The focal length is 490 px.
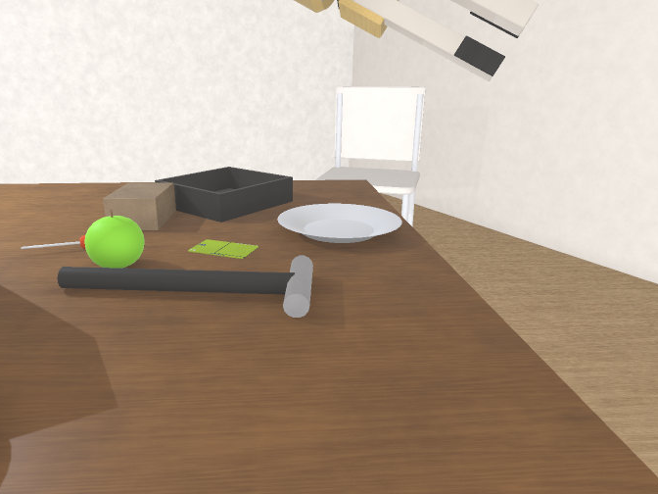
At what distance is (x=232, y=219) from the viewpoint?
827 millimetres

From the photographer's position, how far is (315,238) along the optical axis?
2.368 ft

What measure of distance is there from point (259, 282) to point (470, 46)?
320 millimetres

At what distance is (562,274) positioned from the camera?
244.7 cm

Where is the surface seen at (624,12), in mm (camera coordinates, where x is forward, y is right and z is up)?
(2312, 1315, 1051)

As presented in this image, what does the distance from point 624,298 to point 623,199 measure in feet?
1.703

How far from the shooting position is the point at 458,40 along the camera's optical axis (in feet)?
1.014

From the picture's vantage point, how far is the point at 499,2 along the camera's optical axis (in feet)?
0.797

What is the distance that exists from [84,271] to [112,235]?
5.7 cm

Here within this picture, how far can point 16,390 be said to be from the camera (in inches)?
14.43

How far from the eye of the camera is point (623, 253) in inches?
97.77

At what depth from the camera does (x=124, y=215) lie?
74.6cm

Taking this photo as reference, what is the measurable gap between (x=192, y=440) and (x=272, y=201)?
2.021 ft

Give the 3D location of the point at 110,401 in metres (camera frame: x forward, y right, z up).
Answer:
(0.360, -0.165, -0.116)
